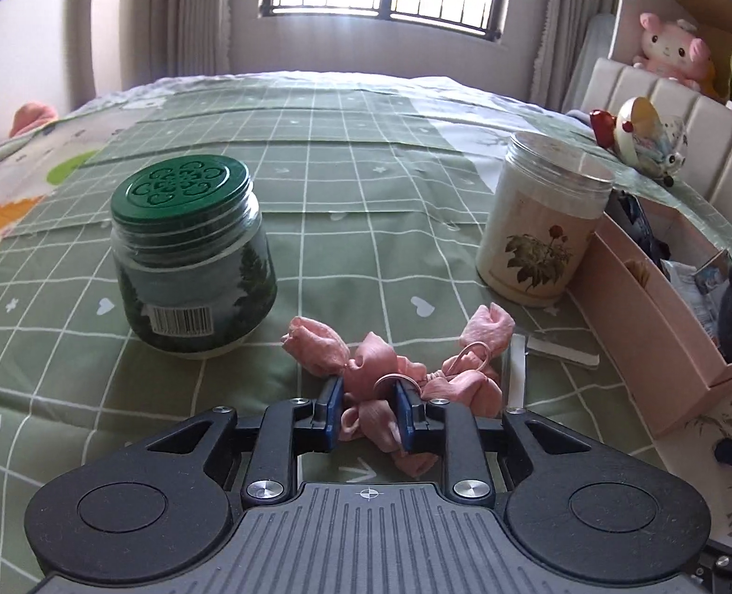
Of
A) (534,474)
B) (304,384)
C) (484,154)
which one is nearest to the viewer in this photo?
(534,474)

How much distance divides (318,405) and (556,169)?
0.17 m

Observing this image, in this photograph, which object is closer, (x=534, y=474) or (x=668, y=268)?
(x=534, y=474)

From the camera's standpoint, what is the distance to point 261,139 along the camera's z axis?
397mm

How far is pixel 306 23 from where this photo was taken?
1.46 meters

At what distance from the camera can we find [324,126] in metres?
0.45

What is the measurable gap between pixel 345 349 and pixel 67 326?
173mm

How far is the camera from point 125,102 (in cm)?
63.0

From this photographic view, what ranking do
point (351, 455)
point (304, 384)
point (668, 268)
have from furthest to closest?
point (668, 268) > point (304, 384) > point (351, 455)

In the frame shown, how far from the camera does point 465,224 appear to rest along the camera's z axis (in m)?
0.28

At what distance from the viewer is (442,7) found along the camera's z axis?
147.5 cm

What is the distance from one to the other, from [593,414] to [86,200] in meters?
0.46

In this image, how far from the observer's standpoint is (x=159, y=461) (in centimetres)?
6.2

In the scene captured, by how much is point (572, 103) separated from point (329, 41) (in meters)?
1.42

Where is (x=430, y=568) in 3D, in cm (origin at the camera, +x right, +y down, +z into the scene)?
(1.0, 4.2, 4.1)

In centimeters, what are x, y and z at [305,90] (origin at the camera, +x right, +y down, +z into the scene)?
(-12.9, -44.0, 64.5)

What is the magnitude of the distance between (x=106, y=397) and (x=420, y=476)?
0.15 meters

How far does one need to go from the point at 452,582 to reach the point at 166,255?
133mm

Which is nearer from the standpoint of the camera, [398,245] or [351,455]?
[351,455]

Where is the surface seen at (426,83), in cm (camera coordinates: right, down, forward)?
(18.7, -67.2, 94.1)

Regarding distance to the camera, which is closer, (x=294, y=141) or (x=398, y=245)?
(x=398, y=245)

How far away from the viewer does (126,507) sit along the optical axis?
0.153 feet

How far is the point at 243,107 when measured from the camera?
52.8 cm
